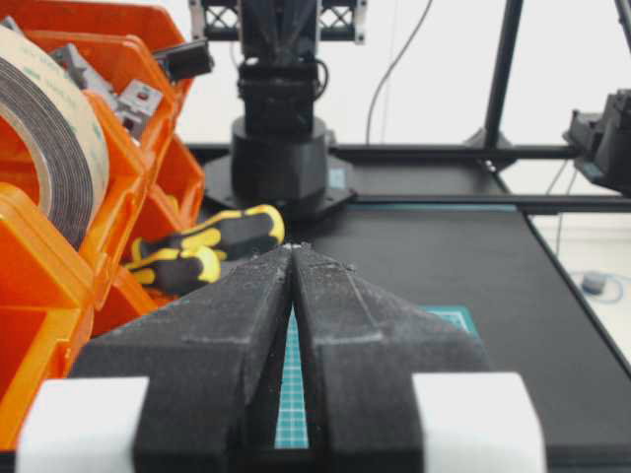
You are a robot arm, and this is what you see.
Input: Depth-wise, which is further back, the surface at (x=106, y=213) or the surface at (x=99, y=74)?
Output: surface at (x=99, y=74)
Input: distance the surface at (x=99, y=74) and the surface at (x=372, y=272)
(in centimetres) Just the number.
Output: 39.2
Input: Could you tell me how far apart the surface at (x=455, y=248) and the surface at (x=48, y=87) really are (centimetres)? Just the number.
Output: 57.4
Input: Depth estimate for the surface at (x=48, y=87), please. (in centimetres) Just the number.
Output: 23.8
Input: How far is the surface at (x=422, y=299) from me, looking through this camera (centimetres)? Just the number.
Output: 64.9
